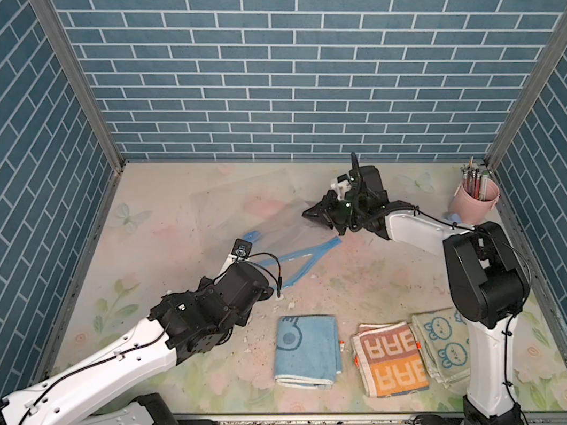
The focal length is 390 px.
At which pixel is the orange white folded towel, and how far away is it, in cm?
(389, 359), 82.7 cm
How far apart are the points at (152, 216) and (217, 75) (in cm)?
42.7
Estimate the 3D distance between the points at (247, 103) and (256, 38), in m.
0.196
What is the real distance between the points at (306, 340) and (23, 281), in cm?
61.7
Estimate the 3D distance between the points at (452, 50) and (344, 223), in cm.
52.5
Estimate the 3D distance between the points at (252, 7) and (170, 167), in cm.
56.7
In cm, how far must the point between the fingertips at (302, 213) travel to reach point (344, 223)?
12.8
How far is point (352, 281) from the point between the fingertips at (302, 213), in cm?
20.9
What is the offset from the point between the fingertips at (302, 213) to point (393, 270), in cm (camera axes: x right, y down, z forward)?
23.1, 14.5, 2.0
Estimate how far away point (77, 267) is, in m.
1.049
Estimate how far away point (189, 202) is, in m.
1.132
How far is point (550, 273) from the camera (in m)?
1.010
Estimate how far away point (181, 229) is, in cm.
107.6
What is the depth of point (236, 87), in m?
1.067
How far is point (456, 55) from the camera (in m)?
0.996
